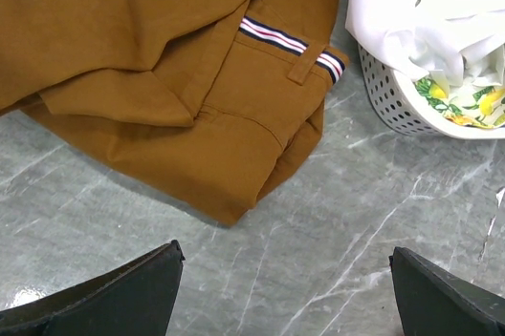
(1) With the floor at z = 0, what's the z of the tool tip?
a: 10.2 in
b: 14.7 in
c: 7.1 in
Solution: c
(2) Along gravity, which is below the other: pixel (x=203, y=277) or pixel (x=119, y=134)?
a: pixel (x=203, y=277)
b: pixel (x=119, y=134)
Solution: a
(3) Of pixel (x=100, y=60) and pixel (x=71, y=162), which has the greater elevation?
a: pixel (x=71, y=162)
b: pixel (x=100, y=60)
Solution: b
